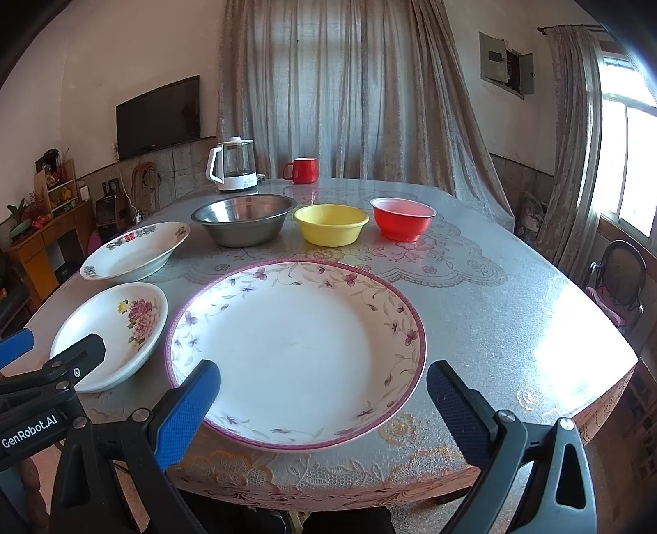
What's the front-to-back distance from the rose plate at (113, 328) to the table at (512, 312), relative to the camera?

about 4.7 centimeters

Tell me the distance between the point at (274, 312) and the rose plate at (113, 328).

about 18.4 centimeters

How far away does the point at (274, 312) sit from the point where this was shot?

about 23.7 centimeters

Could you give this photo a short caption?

Colourful dishes on a round table

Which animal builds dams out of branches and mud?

The beaver

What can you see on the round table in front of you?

I can see a large plate, two white floral dishes, a metal bowl, a yellow bowl, a red bowl, a red mug and a white-handled glass jug.

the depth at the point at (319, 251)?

about 36.4 centimeters

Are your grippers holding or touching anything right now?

No, my grippers are open and aren't holding anything.

